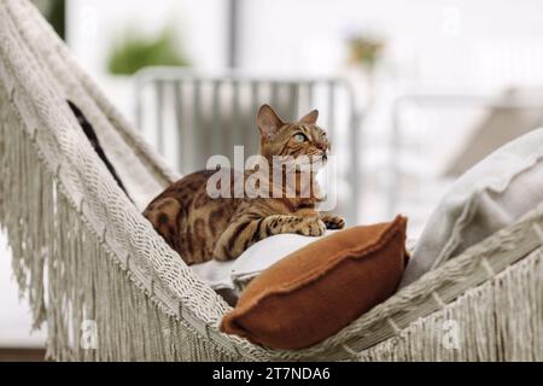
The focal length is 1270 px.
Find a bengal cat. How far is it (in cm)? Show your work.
Pixel: (245, 211)
Edges: (165, 240), (327, 153)
Apparent span = sqrt((327 - 165)^2 + (240 - 153)^2) = 184 px
True span ≈ 40.0 cm
Depth = focal length * true span / apparent span = 1270 * 40.0 / 184 = 276.1 cm
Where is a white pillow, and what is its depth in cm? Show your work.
Pixel: (251, 261)
Edges: (204, 281), (334, 230)
Apparent span = sqrt((334 - 204)^2 + (281 - 230)^2) = 140 px
True span ≈ 29.8 cm
Depth = focal length * true span / apparent span = 1270 * 29.8 / 140 = 270.3 cm
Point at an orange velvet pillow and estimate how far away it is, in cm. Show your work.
Pixel: (322, 286)
Edges: (226, 332), (404, 240)
Apparent span = sqrt((404 - 226)^2 + (332 - 240)^2) = 200 px
True span ≈ 40.1 cm
Depth = focal length * true span / apparent span = 1270 * 40.1 / 200 = 254.6 cm
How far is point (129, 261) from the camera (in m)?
2.927
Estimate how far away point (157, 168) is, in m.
3.813
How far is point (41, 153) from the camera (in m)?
3.132
